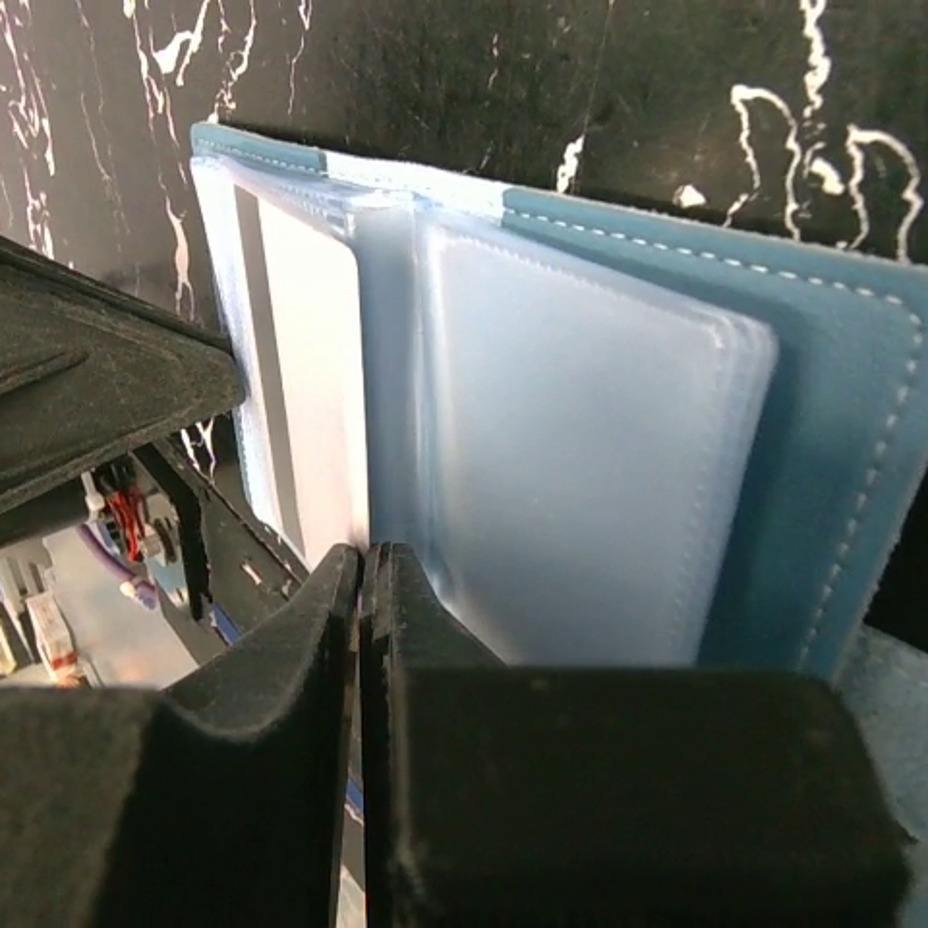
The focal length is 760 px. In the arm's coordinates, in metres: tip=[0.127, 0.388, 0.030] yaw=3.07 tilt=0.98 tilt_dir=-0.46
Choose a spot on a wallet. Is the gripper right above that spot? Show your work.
Wallet: at (644, 434)
Where the gripper would land: (426, 529)
Error right in the image ~ 0.053 m
Error up in the image ~ 0.050 m
Image right, in the arm's axes = (cos(yaw), sin(yaw)) = (cos(3.07), sin(3.07)) = (-0.997, 0.072)
Image up, in the arm's axes = (-sin(yaw), cos(yaw)) = (-0.072, -0.997)
Move = error right * image right + error up * image up = 0.053 * (-0.997, 0.072) + 0.050 * (-0.072, -0.997) = (-0.056, -0.046) m
New position = tip + move = (0.127, 0.388) + (-0.056, -0.046) = (0.071, 0.342) m
Distance to move = sqrt((-0.056)**2 + (-0.046)**2) = 0.072 m
Lined up (within 0.02 m)? 0.072 >= 0.02, so no
